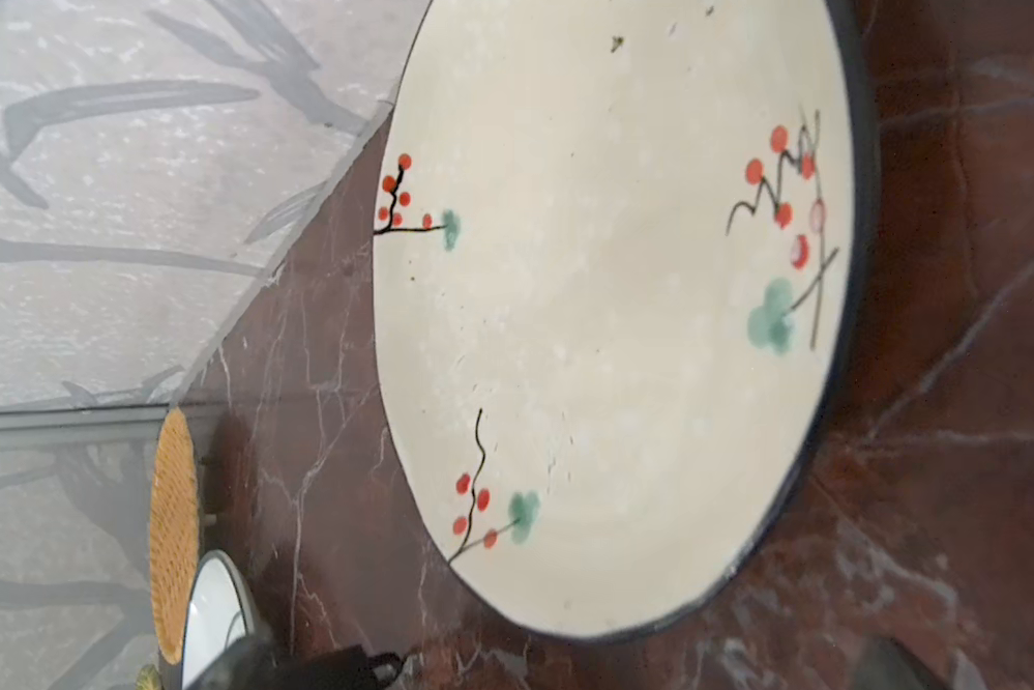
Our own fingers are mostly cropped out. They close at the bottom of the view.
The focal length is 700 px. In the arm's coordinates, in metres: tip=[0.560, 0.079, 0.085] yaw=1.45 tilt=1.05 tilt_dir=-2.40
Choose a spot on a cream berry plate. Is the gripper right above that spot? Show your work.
Cream berry plate: at (619, 223)
Where the gripper would land: (853, 577)
Offset right in the picture ~ -0.055 m
Offset up in the picture ~ 0.073 m
Picture right, in the arm's axes = (cos(yaw), sin(yaw)) = (cos(1.45), sin(1.45)) = (0.121, 0.993)
Picture up, in the arm's axes = (-sin(yaw), cos(yaw)) = (-0.993, 0.121)
Move = offset right * picture right + offset up * picture up = -0.055 * (0.121, 0.993) + 0.073 * (-0.993, 0.121) = (-0.079, -0.046) m
New position = tip + move = (0.560, 0.079) + (-0.079, -0.046) = (0.481, 0.033) m
Distance to move = sqrt((-0.079)**2 + (-0.046)**2) = 0.091 m
Lined up (within 0.02 m)? 0.091 >= 0.02, so no
